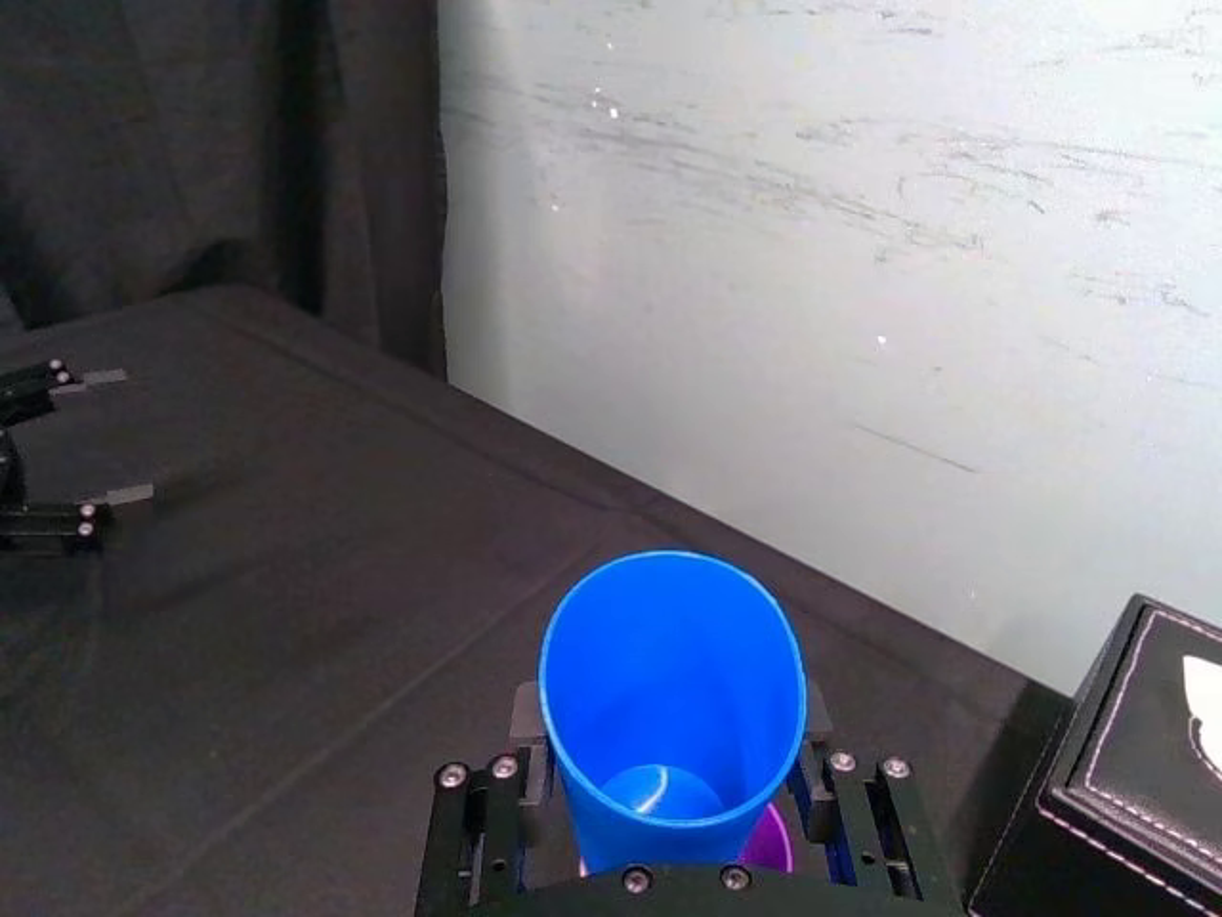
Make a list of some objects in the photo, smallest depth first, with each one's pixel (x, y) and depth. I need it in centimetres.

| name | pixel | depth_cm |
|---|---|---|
| black leather box | [1119, 812] | 23.8 |
| purple cup | [768, 847] | 24.1 |

